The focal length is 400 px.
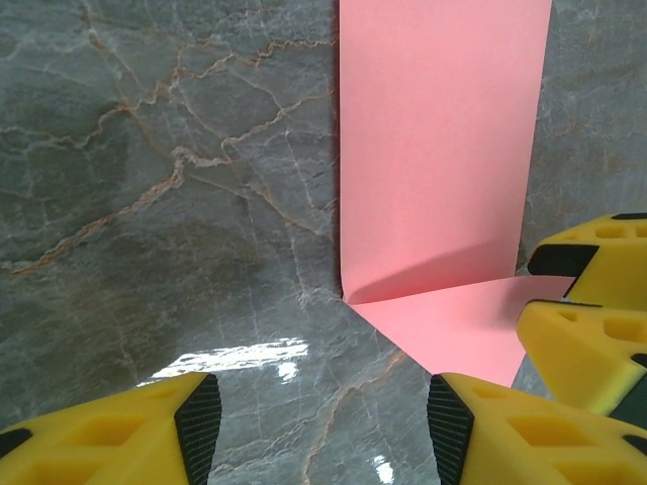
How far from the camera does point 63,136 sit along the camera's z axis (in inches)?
3.21

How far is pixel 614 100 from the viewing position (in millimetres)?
201

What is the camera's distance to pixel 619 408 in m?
0.113

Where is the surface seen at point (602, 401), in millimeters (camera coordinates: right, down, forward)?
(83, 46, 115)

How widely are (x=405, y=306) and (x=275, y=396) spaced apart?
2.23 inches

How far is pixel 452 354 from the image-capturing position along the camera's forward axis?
16.7 centimetres

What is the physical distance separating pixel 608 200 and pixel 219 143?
0.730ft

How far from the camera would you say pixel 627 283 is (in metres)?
0.157

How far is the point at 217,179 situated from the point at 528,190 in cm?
14.1

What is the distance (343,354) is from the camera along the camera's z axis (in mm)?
135

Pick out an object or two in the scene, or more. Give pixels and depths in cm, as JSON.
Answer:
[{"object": "sheet", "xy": [437, 152], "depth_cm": 14.0}]

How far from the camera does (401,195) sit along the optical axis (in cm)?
13.5

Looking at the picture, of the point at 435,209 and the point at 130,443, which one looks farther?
the point at 435,209

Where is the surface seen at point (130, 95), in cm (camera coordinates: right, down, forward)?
(-4.1, -3.2, 8.6)

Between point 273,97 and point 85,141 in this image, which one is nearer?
point 85,141

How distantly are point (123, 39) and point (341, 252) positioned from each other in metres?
0.079

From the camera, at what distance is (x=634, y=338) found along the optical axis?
0.391 ft

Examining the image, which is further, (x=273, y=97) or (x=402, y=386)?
(x=402, y=386)
